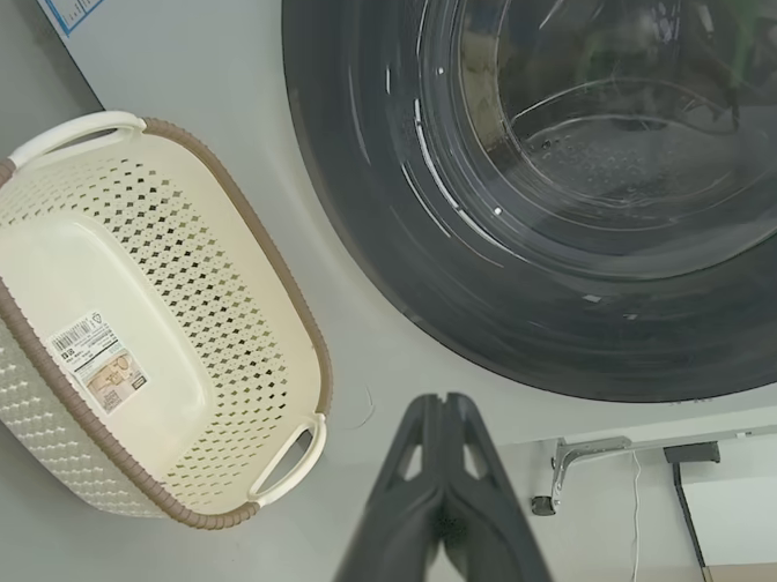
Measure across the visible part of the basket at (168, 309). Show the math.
Actual span ~ 24.1 cm
Edge pixels: (4, 421), (271, 240)
Apparent span = sqrt((271 - 4)**2 + (421 - 240)**2) = 323 px
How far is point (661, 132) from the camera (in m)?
0.411
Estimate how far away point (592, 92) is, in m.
0.416
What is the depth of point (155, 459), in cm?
50.3
